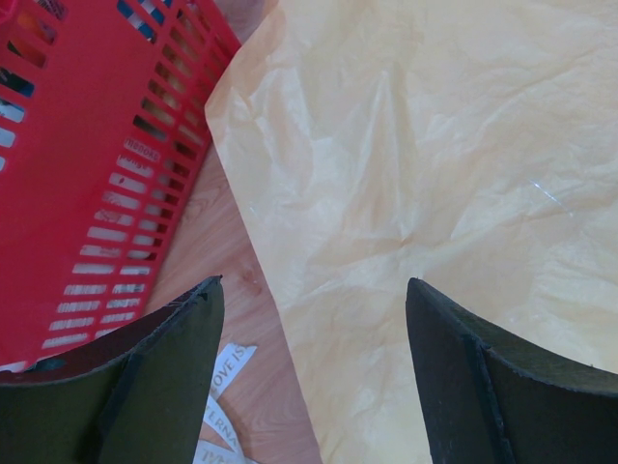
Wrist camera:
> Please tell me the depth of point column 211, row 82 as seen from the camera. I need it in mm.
390
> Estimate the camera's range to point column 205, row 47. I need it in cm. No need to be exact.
37
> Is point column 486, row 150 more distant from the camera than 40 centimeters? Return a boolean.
False
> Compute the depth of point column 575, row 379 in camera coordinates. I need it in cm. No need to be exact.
7
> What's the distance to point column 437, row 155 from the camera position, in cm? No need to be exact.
34
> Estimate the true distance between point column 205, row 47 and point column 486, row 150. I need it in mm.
252
